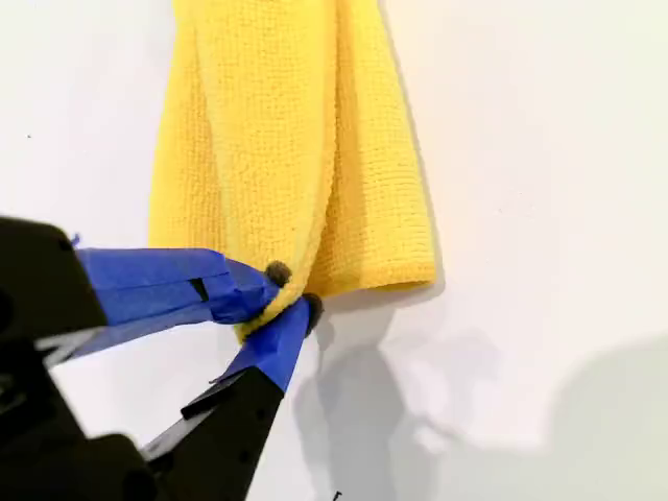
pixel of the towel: <281, 135>
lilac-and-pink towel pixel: not in view
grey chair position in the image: no grey chair in view
